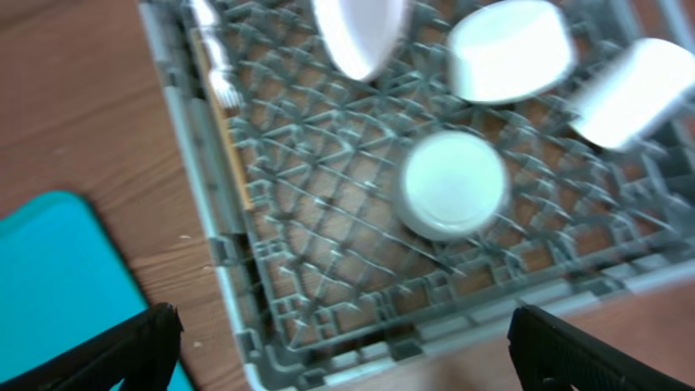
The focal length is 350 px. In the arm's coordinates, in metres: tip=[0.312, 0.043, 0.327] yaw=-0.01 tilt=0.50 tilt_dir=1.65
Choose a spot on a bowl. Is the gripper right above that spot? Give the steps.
Bowl: at (454, 186)
Where the gripper would land: (359, 241)
Gap right in the picture ≈ 0.090 m
Gap up in the picture ≈ 0.059 m
Picture right, in the arm's axes = (cos(yaw), sin(yaw)) = (cos(-0.01), sin(-0.01)) = (1.000, -0.010)
Picture up, in the arm's axes = (-sin(yaw), cos(yaw)) = (0.010, 1.000)
Move = gap right × picture right + gap up × picture up = 0.090 × (1.000, -0.010) + 0.059 × (0.010, 1.000) = (0.091, 0.058) m
Goal = tip + move = (0.312, 0.043) + (0.091, 0.058) = (0.403, 0.101) m
Distance to move = √(0.091² + 0.058²) = 0.108 m
Lined up (within 0.02 m)? 0.108 ≥ 0.02, so no
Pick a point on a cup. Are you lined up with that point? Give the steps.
Cup: at (636, 88)
Where the gripper would land: (359, 241)
Gap right in the picture ≈ 0.283 m
Gap up in the picture ≈ 0.160 m
Picture right, in the arm's axes = (cos(yaw), sin(yaw)) = (cos(-0.01), sin(-0.01)) = (1.000, -0.010)
Picture up, in the arm's axes = (-sin(yaw), cos(yaw)) = (0.010, 1.000)
Move = gap right × picture right + gap up × picture up = 0.283 × (1.000, -0.010) + 0.160 × (0.010, 1.000) = (0.285, 0.157) m
Goal = tip + move = (0.312, 0.043) + (0.285, 0.157) = (0.597, 0.200) m
Distance to move = √(0.285² + 0.157²) = 0.325 m
Lined up (within 0.02 m)? 0.325 ≥ 0.02, so no
